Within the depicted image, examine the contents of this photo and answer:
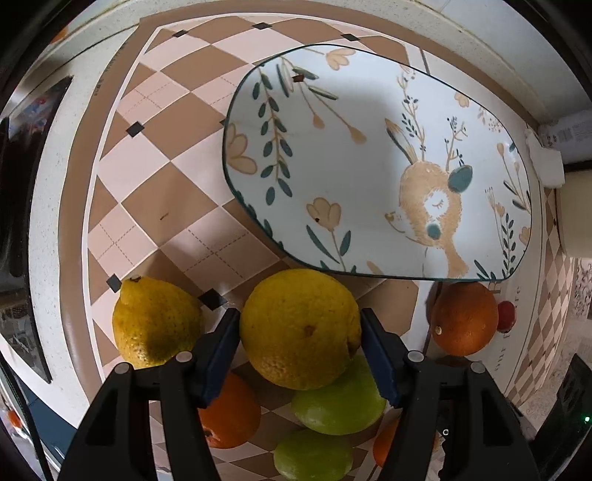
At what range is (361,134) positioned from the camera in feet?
0.442

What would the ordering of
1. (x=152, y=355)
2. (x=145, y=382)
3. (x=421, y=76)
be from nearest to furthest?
(x=145, y=382), (x=152, y=355), (x=421, y=76)

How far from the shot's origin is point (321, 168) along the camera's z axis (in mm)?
133

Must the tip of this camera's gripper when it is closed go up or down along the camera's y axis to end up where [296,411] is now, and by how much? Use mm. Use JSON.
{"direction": "down", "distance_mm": 66}

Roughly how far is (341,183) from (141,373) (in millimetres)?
145

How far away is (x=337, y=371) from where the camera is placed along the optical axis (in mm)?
91

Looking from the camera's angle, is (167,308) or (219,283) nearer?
(167,308)

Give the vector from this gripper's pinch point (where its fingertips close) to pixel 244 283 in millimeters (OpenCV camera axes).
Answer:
(-34, -15, 9)

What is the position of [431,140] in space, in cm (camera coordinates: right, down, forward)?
(10.5, -8.8, 14.1)

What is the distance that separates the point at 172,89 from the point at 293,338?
195 mm

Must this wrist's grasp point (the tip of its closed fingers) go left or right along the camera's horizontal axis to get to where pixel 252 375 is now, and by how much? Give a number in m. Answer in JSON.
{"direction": "left", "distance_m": 0.033}

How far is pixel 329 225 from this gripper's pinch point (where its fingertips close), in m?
0.053

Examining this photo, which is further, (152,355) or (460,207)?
(460,207)

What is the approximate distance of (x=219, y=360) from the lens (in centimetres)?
7.8

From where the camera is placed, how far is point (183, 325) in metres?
0.100

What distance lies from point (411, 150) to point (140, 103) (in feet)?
0.721

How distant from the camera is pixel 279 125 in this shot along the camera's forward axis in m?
0.126

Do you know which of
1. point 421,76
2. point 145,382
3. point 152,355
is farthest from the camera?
point 421,76

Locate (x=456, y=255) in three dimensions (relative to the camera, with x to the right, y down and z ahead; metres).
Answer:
(0.117, 0.003, 0.139)

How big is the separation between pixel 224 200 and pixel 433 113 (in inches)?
7.04

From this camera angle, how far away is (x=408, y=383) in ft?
0.206

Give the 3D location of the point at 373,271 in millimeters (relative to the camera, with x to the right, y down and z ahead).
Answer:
(41, 11, 119)

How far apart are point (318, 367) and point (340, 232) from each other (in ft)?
0.251

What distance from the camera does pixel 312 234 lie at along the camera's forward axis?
0.125 meters

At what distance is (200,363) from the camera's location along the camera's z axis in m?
0.071

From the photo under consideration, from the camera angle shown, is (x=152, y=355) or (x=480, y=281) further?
(x=480, y=281)

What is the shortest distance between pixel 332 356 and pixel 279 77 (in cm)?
16.1
